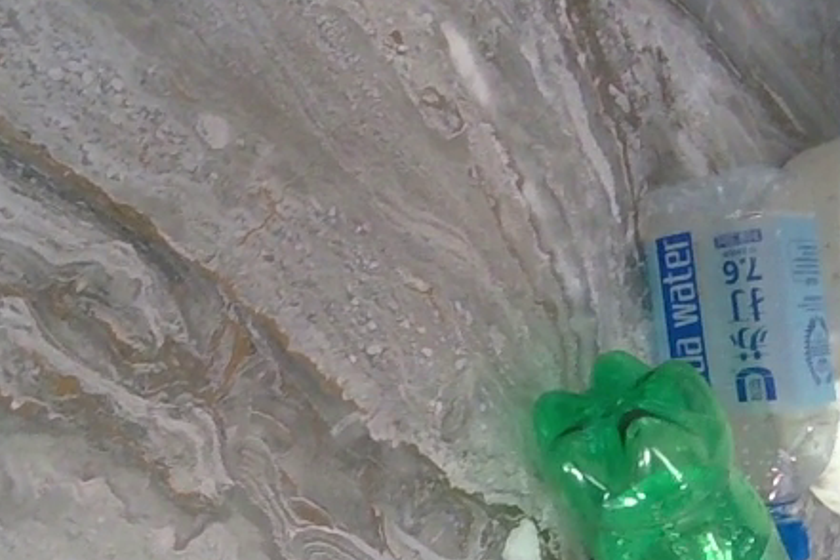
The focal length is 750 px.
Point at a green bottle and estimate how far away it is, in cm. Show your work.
Position in the image: (673, 528)
Edge pixels: (589, 550), (732, 470)
Size in pixels = √((732 − 589)² + (550 − 470)²) = 164 px
Real size ≈ 5.4 cm
Depth = focal length × real size ÷ size in pixels = 750 × 5.4 ÷ 164 = 24.7 cm
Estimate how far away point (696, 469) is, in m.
0.235
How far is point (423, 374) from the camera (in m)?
0.251
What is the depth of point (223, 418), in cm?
20.7
